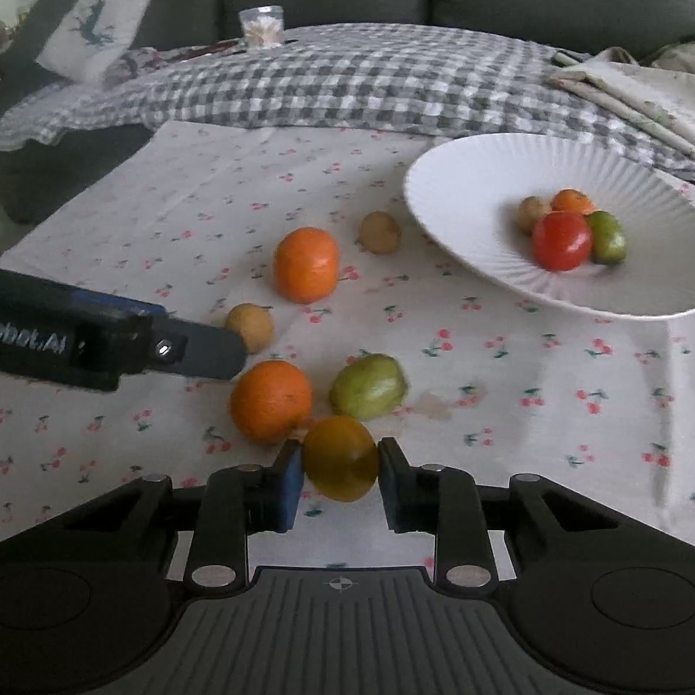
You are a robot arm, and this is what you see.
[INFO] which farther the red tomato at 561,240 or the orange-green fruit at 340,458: red tomato
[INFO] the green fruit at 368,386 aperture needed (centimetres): 3.5
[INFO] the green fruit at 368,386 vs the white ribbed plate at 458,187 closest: green fruit
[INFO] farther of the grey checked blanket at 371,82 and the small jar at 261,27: small jar
